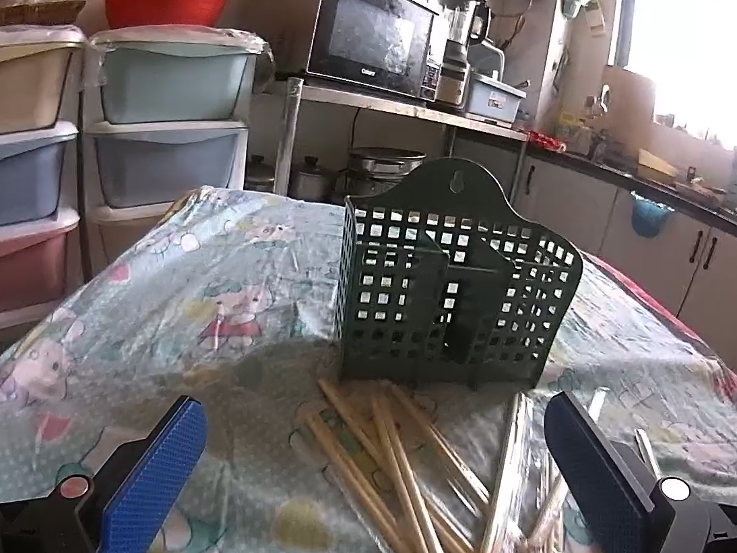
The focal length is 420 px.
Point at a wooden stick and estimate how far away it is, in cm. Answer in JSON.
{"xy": [382, 421], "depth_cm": 25.9}
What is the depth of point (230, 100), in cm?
73.6
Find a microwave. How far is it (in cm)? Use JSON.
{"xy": [327, 23], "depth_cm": 75.5}
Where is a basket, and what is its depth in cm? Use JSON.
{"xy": [457, 290], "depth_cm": 28.7}
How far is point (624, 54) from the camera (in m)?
1.664
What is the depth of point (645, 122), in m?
1.607
